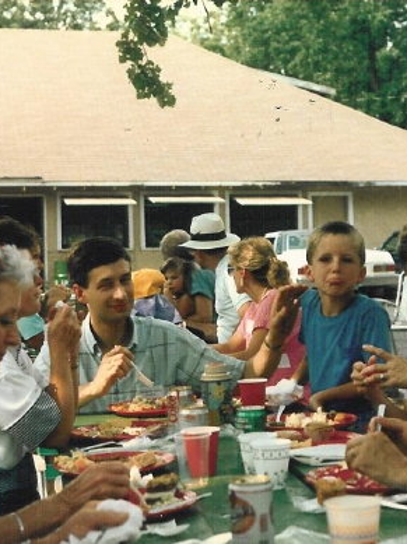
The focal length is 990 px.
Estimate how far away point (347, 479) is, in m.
3.232
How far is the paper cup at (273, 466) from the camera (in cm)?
334.0
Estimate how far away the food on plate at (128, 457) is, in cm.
366.9
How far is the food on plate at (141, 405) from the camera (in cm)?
514.5
